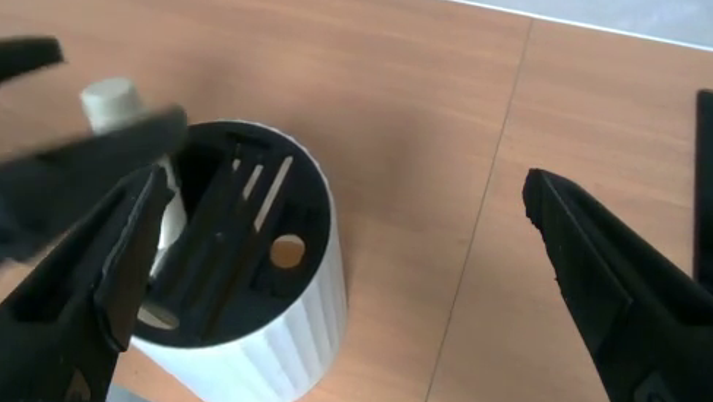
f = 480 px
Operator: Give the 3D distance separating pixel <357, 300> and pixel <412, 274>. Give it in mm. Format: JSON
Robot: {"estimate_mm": 61}
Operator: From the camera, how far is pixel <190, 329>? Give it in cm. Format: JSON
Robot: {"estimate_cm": 24.4}
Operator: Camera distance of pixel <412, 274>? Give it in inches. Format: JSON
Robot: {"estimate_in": 18.7}
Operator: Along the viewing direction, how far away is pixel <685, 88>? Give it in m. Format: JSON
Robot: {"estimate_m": 0.596}
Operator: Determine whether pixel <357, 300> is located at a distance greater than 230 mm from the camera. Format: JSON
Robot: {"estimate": true}
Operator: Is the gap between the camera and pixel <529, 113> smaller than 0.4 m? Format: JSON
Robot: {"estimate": false}
